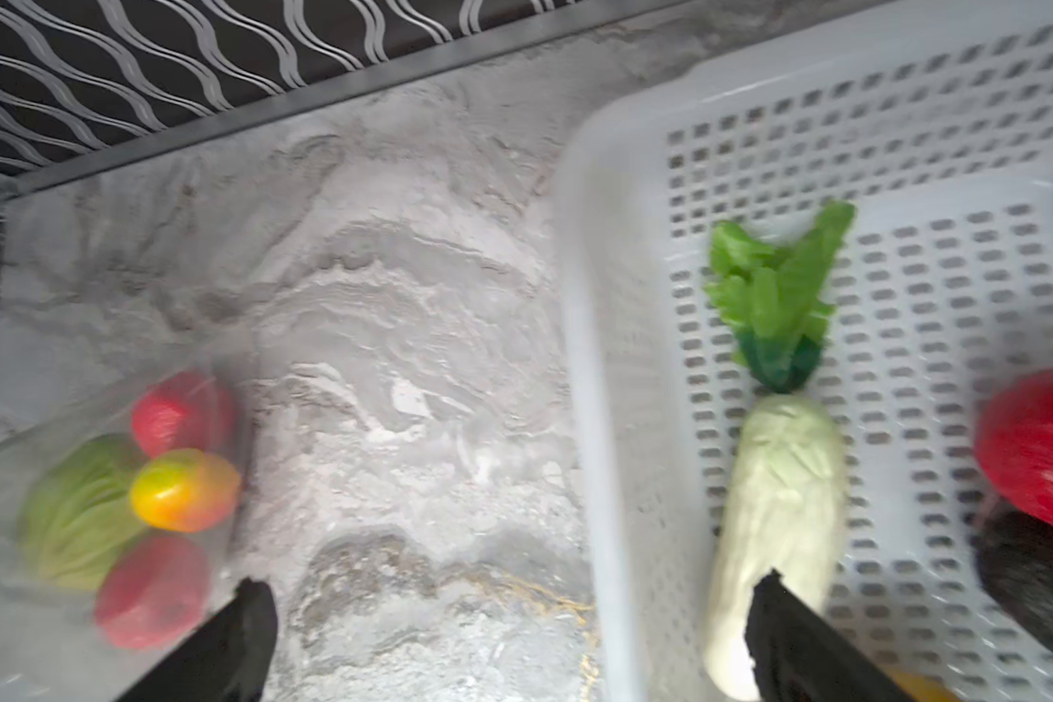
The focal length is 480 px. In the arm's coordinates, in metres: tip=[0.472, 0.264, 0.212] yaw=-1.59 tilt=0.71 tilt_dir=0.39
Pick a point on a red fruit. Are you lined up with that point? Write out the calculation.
Red fruit: pixel (157, 587)
Going straight down, the gripper lands at: (587, 520)
Offset right in the picture ≈ -0.271 m
Offset up in the picture ≈ -0.057 m
Picture right, in the arm's axes = (cos(yaw), sin(yaw)) = (cos(-1.59), sin(-1.59)) = (-0.019, -1.000)
Picture up, in the arm's axes = (-sin(yaw), cos(yaw)) = (1.000, -0.019)
Move = offset right × picture right + offset up × picture up = -0.271 × (-0.019, -1.000) + (-0.057) × (1.000, -0.019) = (-0.052, 0.272) m
New position = tip + move = (0.472, 0.264) + (-0.052, 0.272) = (0.420, 0.536) m
Length of the move = √((-0.052)² + 0.272²) = 0.277 m
Lined up (within 0.02 m)? 0.277 ≥ 0.02, so no
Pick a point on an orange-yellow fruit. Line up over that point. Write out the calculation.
Orange-yellow fruit: pixel (185, 489)
Going straight down, the gripper lands at: (587, 520)
Offset right in the picture ≈ -0.261 m
Offset up in the picture ≈ -0.003 m
Picture right, in the arm's axes = (cos(yaw), sin(yaw)) = (cos(-1.59), sin(-1.59)) = (-0.019, -1.000)
Picture up, in the arm's axes = (-sin(yaw), cos(yaw)) = (1.000, -0.019)
Move = offset right × picture right + offset up × picture up = -0.261 × (-0.019, -1.000) + (-0.003) × (1.000, -0.019) = (0.002, 0.261) m
New position = tip + move = (0.472, 0.264) + (0.002, 0.261) = (0.474, 0.525) m
Length of the move = √(0.002² + 0.261²) = 0.261 m
Lined up before moving (within 0.02 m)? 0.261 ≥ 0.02, so no
